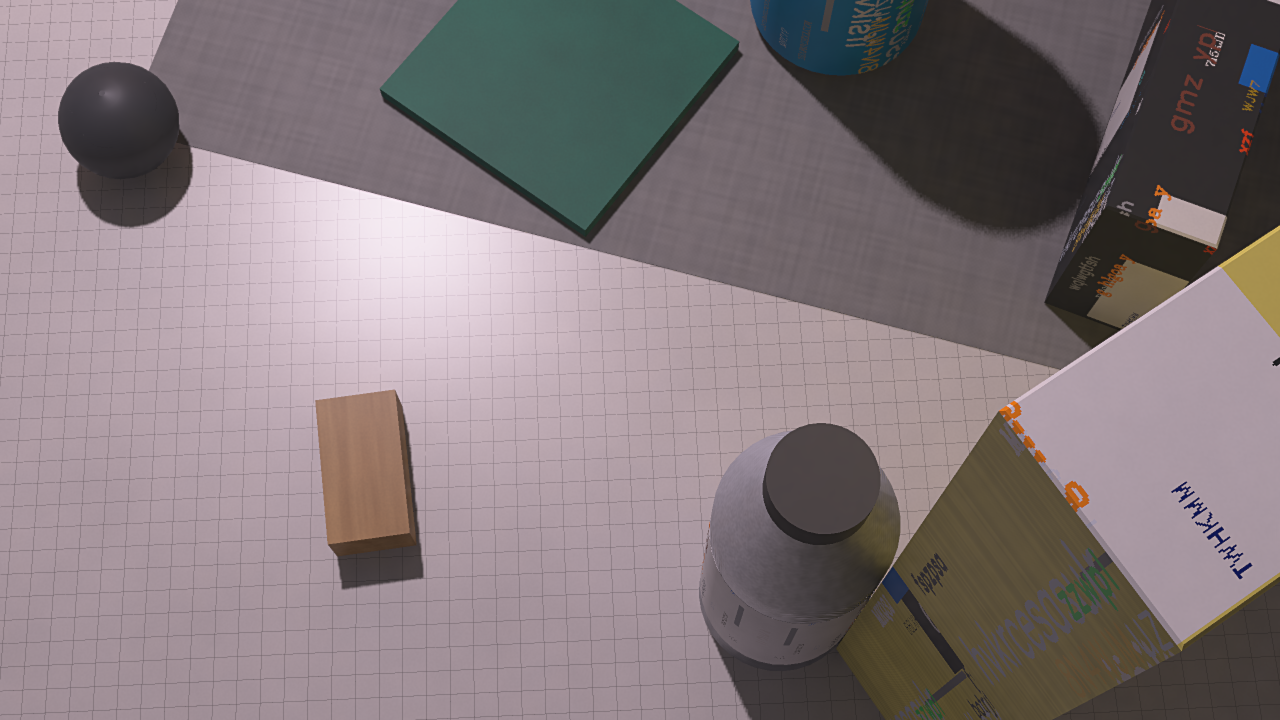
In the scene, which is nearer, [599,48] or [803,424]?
[803,424]

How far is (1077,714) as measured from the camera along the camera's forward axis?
0.574m

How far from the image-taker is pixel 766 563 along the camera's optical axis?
467 mm

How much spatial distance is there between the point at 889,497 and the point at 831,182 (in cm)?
19.0

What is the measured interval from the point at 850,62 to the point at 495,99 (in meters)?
0.135

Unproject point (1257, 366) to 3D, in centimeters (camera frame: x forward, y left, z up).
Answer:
(32.1, -11.7, -0.1)

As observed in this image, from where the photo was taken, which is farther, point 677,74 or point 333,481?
point 677,74

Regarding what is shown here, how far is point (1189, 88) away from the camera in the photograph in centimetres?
55.4

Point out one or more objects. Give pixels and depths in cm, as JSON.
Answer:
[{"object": "ball", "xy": [118, 120], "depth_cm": 60.1}, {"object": "tile", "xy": [561, 91], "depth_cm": 64.3}]

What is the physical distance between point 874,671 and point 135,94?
0.328 meters

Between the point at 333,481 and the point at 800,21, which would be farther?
the point at 800,21

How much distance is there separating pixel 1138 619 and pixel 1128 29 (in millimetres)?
400

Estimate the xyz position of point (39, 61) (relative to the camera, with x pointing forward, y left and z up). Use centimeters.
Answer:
(65.4, 23.3, 11.6)

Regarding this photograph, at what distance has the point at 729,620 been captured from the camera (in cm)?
53.2

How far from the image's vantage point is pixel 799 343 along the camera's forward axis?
0.617 meters

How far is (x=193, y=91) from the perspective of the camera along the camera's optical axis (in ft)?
2.132

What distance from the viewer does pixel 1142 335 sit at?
0.323 m

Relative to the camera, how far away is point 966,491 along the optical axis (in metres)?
0.362
